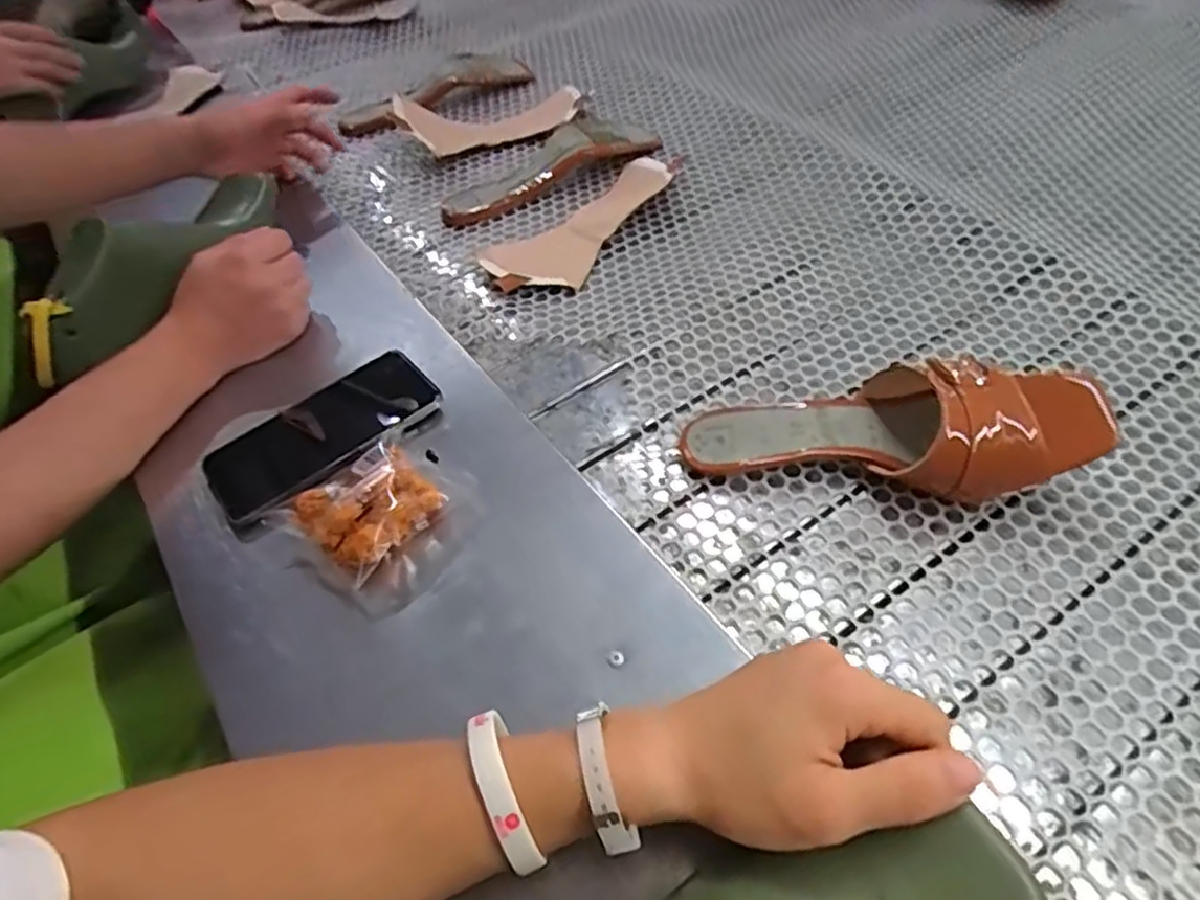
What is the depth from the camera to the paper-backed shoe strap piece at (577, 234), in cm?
69.6
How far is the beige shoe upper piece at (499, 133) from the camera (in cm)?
84.6
